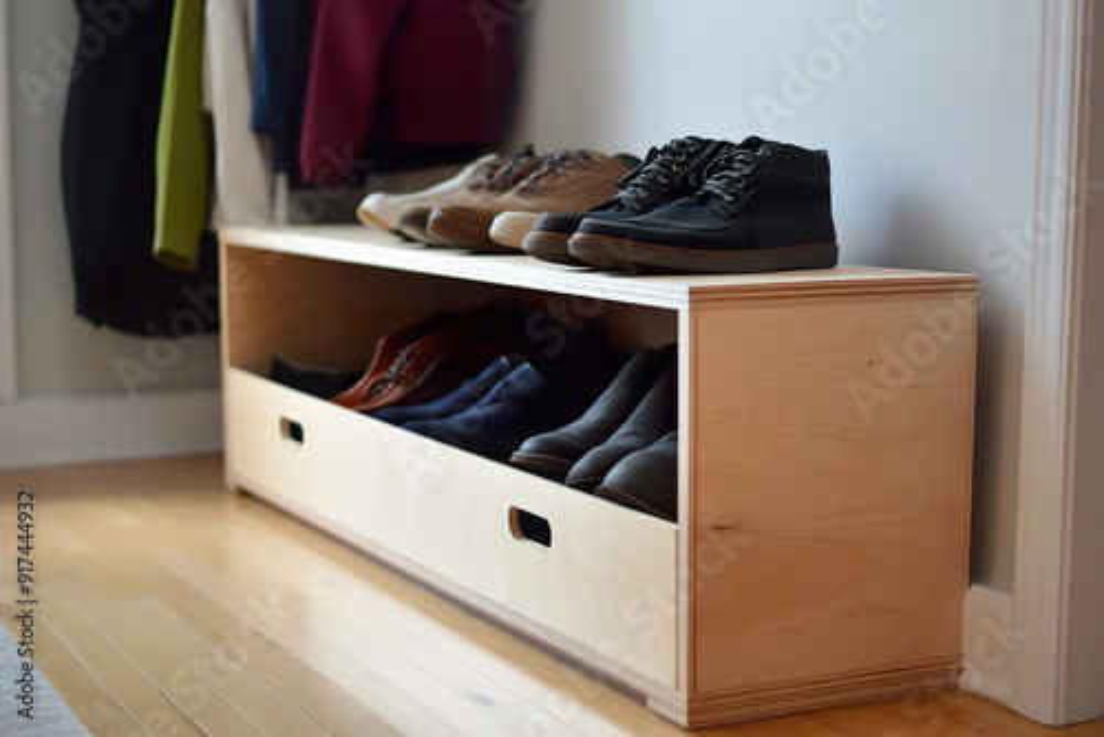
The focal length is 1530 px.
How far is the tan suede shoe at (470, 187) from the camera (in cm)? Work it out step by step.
Opposite edges: (404, 238), (529, 144)
Real size across the view ~ 21.8 cm
Size in pixels = sqrt((529 - 404)**2 + (238 - 144)**2) = 156 px
Depth = focal length * real size / size in pixels = 1530 * 21.8 / 156 = 213.8 cm
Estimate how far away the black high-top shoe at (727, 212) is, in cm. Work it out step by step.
Opposite edges: (568, 242), (835, 225)
Real size across the view ~ 28.6 cm
Size in pixels = sqrt((835 - 568)**2 + (242 - 225)**2) = 268 px
Depth = focal length * real size / size in pixels = 1530 * 28.6 / 268 = 163.3 cm
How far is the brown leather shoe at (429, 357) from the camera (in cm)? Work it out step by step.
Opposite edges: (330, 398), (525, 320)
Real size across the view ~ 32.2 cm
Size in pixels = sqrt((525 - 330)**2 + (398 - 320)**2) = 210 px
Depth = focal length * real size / size in pixels = 1530 * 32.2 / 210 = 234.6 cm
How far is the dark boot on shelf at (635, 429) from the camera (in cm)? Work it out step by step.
Opposite edges: (676, 369), (567, 484)
Real size across the view ~ 18.1 cm
Size in pixels = sqrt((676 - 567)**2 + (484 - 369)**2) = 158 px
Depth = focal length * real size / size in pixels = 1530 * 18.1 / 158 = 175.3 cm
